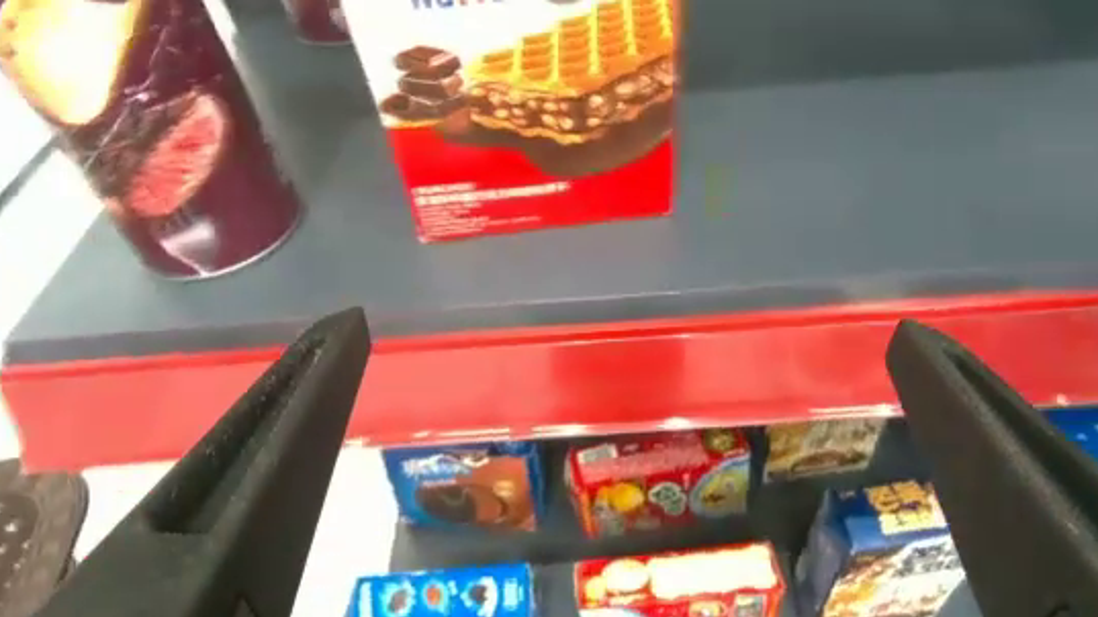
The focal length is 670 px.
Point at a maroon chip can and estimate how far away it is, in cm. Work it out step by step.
Location: (154, 123)
Opposite edges: (72, 155), (223, 43)
Size in pixels = √((223 − 72)² + (155 − 43)²) = 188 px
Actual size ≈ 6.2 cm
Depth = focal length × actual size ÷ size in pixels = 670 × 6.2 ÷ 188 = 22.1 cm
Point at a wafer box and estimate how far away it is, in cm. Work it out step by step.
Location: (532, 103)
Opposite edges: (381, 120), (673, 120)
Size in pixels = 673 − 381 = 292 px
Actual size ≈ 9.6 cm
Depth = focal length × actual size ÷ size in pixels = 670 × 9.6 ÷ 292 = 22.0 cm
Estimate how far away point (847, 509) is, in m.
0.43
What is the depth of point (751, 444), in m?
0.58
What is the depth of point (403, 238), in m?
0.26
